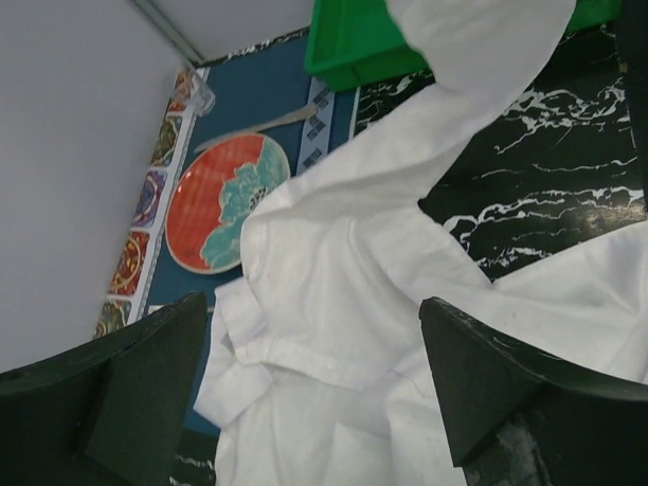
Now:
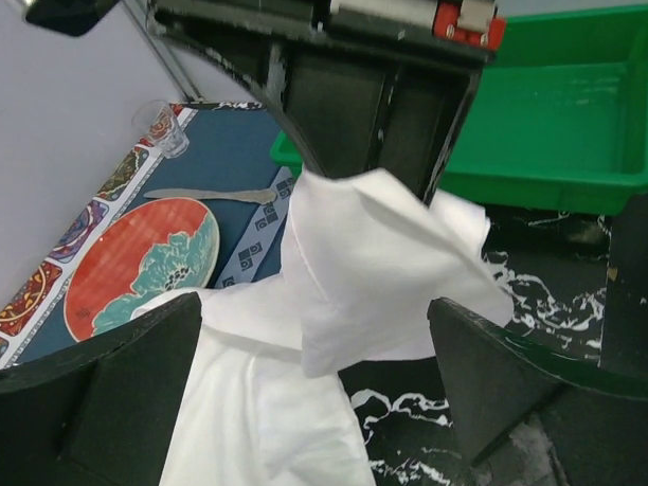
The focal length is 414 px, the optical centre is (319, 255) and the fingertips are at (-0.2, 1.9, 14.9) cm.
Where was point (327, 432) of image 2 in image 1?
[435, 253]
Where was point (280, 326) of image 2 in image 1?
[363, 188]
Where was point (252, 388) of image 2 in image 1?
[361, 246]
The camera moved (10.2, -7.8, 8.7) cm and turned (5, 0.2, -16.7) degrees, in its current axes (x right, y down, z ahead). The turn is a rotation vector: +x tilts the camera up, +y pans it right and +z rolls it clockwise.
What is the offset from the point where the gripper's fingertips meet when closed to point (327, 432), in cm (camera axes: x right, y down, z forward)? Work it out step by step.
In image 1: (435, 253)
Lens distortion: small
Without the rotation = (435, 253) rotated by (-5, -0.2, 16.7) degrees = (425, 322)
Disparity in y = 322 - 432 = -110 px
Pixels from centre = 322 - 255 = 67 px
Depth = (focal length · move down - pixels from centre · move ahead) / disparity = (414 · (-7.8) - 67 · 8.7) / (-110) = (-3229.2 - 582.9) / (-110) = -3812.1 / (-110) = 34.7 cm
Right of the camera = (x - centre x) · depth / focal length = (327 - 319) · 34.7 / 414 = 0.7 cm
Down from the camera = (y - centre y) · depth / focal length = (432 - 255) · 34.7 / 414 = 14.8 cm
Offset = (right, down, depth) - fingertips = (0.7, 14.8, 34.7) - (-0.2, 1.9, 14.9) = (0.9, 12.9, 19.8) cm
Between the fingers? no
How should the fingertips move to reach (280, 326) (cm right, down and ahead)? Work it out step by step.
In image 1: (363, 188)
Lens distortion: small
Without the rotation = (363, 188) rotated by (-5, -0.2, 16.7) degrees = (373, 239)
Disparity in x = 373 - 280 = 93 px
Pixels from centre = 373 - 319 = 54 px
Depth = (focal length · move right - pixels from centre · move ahead) / disparity = (414 · 10.2 - 54 · 8.7) / 93 = (4222.8 - 469.8) / 93 = 3753 / 93 = 40.4 cm
Right of the camera = (x - centre x) · depth / focal length = (280 - 319) · 40.4 / 414 = -3.8 cm
Down from the camera = (y - centre y) · depth / focal length = (326 - 255) · 40.4 / 414 = 6.9 cm
Offset = (right, down, depth) - fingertips = (-3.8, 6.9, 40.4) - (-0.2, 1.9, 14.9) = (-3.6, 5.0, 25.5) cm
Between the fingers? no
